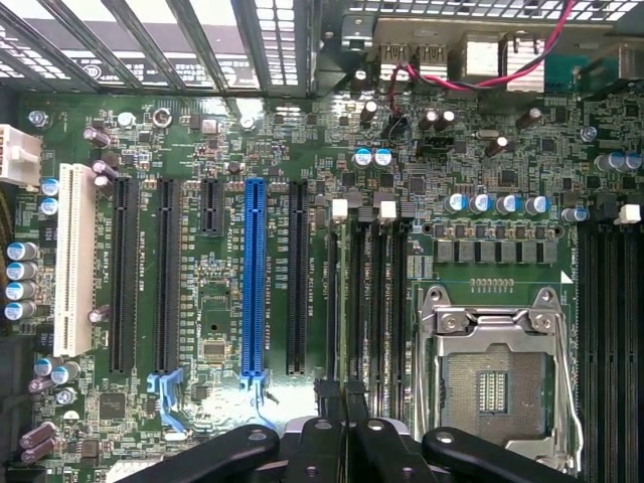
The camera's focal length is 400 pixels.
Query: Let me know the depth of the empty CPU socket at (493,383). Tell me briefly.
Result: 7.5 in, roughly.
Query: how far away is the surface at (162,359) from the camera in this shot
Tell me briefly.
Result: Estimated at 7.3 in.
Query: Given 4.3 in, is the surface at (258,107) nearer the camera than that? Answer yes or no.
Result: No
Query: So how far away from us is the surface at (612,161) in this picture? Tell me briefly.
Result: That's 7.6 in.
